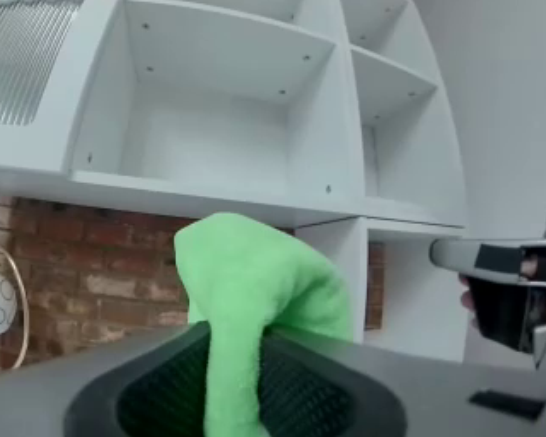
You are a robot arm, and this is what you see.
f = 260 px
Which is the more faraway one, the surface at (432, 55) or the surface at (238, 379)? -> I think the surface at (432, 55).
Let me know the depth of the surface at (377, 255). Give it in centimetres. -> Looks like 67.5 cm.
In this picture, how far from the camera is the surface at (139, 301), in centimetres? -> Depth: 53.5 cm.
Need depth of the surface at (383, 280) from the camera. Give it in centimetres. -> About 67.2 cm from the camera.
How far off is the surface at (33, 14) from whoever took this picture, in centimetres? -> About 22.6 cm from the camera.
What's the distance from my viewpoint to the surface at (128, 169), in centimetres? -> It's 49.5 cm away.
